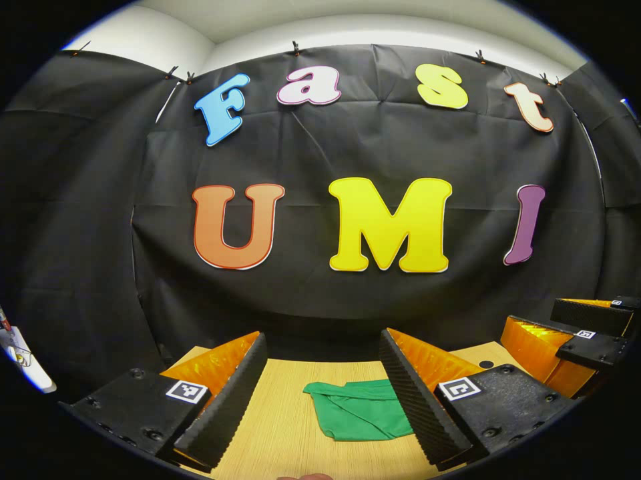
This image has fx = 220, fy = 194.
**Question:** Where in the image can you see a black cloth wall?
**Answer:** (366, 293)

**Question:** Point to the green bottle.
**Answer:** Not in frame.

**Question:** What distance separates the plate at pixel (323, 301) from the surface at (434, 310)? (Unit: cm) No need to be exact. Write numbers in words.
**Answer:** Not visible.

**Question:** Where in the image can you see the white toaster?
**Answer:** Not visible.

